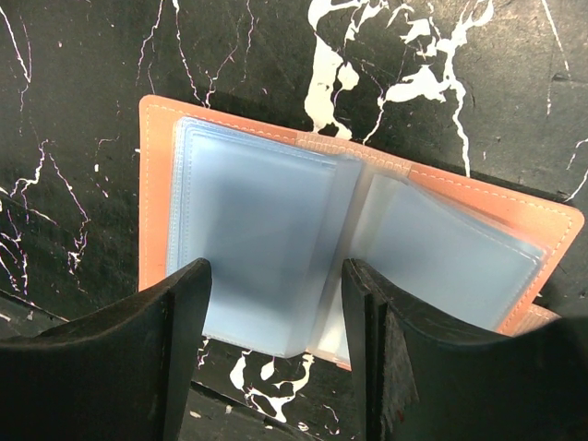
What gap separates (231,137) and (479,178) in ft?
0.290

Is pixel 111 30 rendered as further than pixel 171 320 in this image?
Yes

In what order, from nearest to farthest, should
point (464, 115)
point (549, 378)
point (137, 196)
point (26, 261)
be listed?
point (549, 378), point (464, 115), point (137, 196), point (26, 261)

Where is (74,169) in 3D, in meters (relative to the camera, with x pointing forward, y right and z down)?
(0.175, -0.106, -0.025)

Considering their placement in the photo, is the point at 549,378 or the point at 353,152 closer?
the point at 549,378

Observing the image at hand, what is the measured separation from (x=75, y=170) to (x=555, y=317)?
0.724 ft

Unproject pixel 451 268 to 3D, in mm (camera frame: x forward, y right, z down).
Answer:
(130, 57, 17)

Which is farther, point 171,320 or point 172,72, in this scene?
point 172,72

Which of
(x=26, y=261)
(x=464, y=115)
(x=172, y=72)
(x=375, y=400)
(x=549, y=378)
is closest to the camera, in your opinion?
(x=549, y=378)

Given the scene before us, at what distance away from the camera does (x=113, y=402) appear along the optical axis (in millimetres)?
65

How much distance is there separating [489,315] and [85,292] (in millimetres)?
209

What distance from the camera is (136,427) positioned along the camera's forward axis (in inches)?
3.00

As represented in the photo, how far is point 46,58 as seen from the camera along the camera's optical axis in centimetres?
15.5

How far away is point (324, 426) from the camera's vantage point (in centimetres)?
19.9

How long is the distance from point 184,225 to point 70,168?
76 millimetres

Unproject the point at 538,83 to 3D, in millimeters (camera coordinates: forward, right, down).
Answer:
(110, 75, -42)

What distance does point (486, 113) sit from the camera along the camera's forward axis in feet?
0.386

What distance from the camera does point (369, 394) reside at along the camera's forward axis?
0.101 meters

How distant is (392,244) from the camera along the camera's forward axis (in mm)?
135

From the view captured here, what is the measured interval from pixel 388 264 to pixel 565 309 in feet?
0.228

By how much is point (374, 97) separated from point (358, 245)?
55 mm

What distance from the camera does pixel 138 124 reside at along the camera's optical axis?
6.09 inches

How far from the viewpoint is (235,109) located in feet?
0.461
